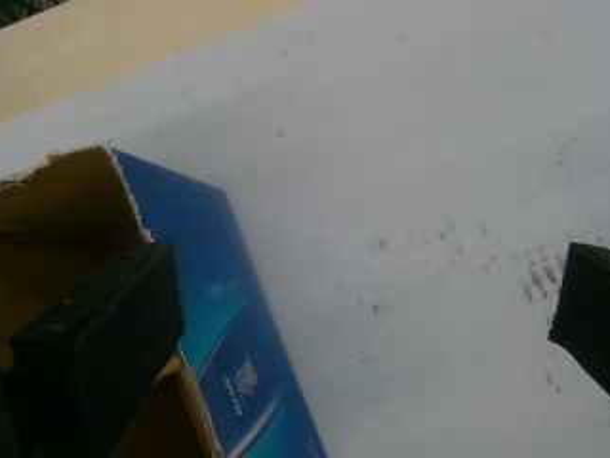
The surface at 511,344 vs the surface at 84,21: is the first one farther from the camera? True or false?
false

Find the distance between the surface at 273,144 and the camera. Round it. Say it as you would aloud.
thirty-three centimetres

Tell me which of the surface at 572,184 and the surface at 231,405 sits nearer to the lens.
the surface at 231,405

